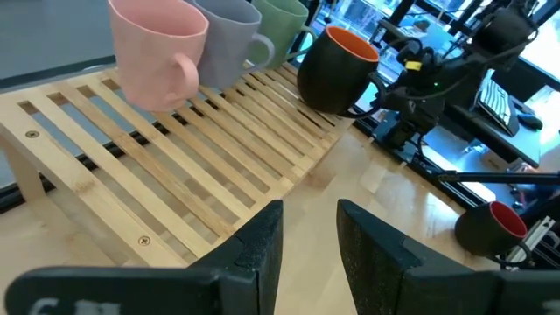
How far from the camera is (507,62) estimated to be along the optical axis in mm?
462

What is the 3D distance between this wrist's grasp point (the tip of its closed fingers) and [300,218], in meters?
0.416

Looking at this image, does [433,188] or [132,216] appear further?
[433,188]

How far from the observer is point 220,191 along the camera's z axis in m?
0.284

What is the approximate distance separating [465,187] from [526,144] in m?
0.503

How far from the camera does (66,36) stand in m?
1.778

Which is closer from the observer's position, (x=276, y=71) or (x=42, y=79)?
(x=276, y=71)

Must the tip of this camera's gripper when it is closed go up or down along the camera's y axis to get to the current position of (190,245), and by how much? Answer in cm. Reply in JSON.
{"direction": "down", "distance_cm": 5.2}

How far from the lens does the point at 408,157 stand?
0.759 meters

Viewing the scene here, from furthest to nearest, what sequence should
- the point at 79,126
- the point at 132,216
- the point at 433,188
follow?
1. the point at 433,188
2. the point at 79,126
3. the point at 132,216

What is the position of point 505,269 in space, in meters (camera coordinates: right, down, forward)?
(0.512, 0.250, 0.643)

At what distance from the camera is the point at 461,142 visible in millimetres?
3095

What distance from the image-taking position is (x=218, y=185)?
287 millimetres

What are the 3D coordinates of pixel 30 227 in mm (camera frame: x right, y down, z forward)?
(-308, 81, 342)

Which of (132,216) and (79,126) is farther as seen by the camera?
(79,126)

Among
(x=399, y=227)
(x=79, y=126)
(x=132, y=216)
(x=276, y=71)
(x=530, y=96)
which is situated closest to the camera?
(x=132, y=216)

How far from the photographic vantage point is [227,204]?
27.6 cm

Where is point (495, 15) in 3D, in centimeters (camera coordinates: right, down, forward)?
(34.8, -23.7, 45.7)

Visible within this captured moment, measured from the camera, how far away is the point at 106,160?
0.841 ft

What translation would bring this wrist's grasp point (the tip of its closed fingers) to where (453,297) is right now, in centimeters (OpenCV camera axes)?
(1.6, 0.2, -6.6)

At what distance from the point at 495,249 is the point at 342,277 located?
14.48 inches

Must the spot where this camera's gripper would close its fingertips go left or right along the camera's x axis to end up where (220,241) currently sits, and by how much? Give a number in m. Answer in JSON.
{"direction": "left", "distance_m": 0.065}

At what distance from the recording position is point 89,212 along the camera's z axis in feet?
0.755

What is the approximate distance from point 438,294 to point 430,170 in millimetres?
801

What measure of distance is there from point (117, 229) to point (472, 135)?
3.940 feet

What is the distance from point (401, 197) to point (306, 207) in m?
0.270

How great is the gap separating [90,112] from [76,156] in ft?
0.153
